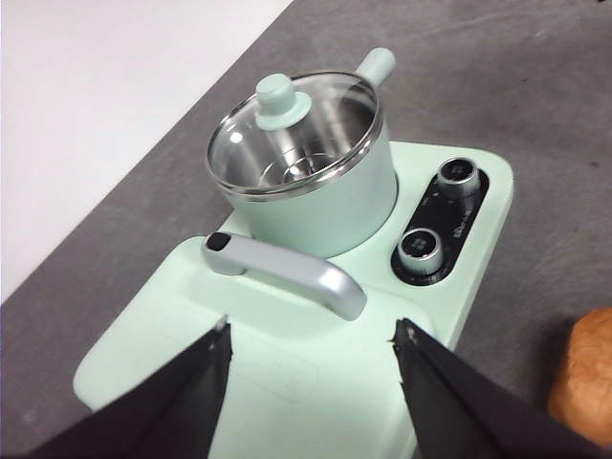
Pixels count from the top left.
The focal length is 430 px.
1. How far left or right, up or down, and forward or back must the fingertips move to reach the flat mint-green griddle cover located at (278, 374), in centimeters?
2.4 cm to the left; 12.2 cm down; 13.4 cm forward
